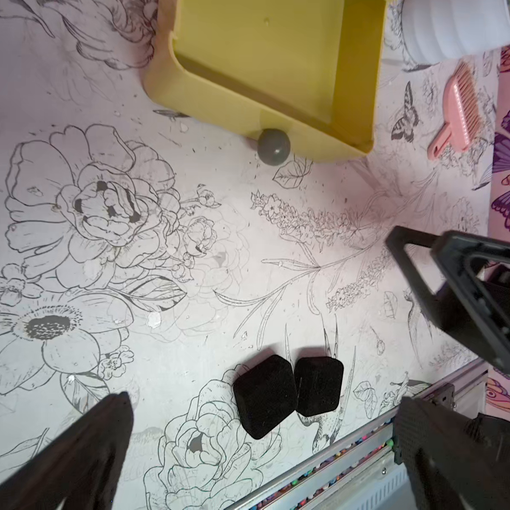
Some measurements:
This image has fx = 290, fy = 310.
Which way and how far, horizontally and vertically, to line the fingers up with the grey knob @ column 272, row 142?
Right 0.2 inches, up 2.3 inches.
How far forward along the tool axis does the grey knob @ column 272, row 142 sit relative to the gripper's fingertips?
Approx. 6.8 inches.
